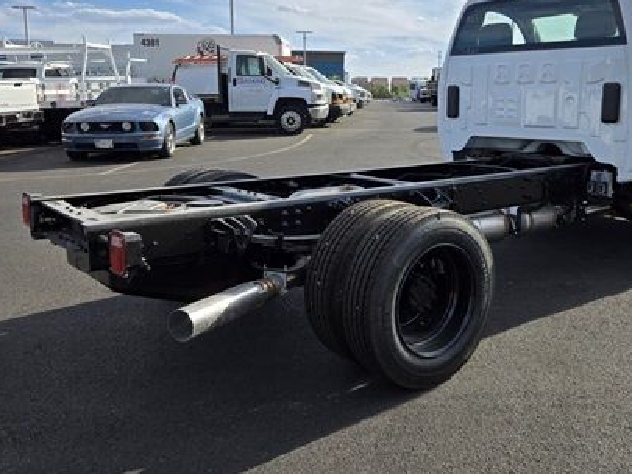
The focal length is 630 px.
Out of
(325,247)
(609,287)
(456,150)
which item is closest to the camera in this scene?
(325,247)

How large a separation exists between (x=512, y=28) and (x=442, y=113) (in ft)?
3.44

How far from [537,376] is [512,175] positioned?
1.59 meters

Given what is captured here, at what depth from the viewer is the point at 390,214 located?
126 inches

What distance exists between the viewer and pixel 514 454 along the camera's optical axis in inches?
108

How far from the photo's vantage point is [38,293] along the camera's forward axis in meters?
5.12

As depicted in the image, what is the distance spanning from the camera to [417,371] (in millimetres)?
3195

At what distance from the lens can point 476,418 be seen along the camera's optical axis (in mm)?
3044

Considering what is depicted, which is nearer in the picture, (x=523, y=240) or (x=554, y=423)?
(x=554, y=423)

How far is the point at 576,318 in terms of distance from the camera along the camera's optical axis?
420cm

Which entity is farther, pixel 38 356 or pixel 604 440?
pixel 38 356

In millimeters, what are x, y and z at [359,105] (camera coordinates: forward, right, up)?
(38640, 2721, 8176)

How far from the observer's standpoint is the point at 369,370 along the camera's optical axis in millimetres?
3197

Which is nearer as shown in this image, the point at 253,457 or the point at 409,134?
the point at 253,457

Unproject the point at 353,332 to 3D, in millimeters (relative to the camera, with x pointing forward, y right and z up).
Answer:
(3053, 184, -453)

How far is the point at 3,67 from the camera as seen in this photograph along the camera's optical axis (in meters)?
18.2

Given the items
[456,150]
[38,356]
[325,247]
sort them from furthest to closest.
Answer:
1. [456,150]
2. [38,356]
3. [325,247]

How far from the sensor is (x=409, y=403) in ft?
10.5

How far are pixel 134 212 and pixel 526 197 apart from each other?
2734mm

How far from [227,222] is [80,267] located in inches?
28.0

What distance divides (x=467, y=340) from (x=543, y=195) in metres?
1.80

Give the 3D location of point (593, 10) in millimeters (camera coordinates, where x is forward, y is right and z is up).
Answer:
(4743, 2211, 1808)

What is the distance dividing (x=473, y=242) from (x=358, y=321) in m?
0.83
